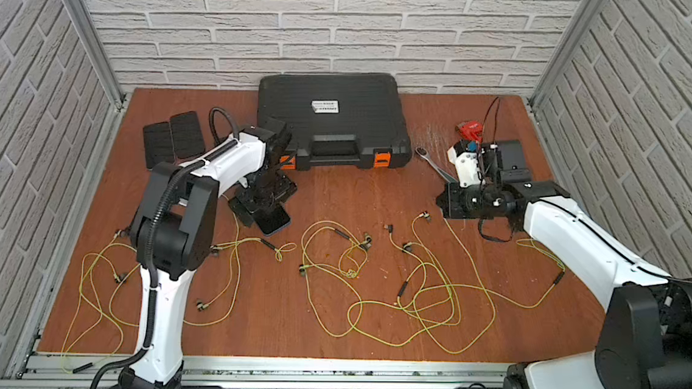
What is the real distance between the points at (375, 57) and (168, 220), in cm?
77.5
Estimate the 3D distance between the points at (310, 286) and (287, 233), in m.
0.130
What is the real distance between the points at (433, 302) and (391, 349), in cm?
12.6
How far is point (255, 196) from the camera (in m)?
0.890
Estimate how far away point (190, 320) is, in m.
0.855
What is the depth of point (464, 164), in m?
0.833
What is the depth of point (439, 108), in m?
1.224
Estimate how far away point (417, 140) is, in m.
1.144
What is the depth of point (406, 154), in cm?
104.9
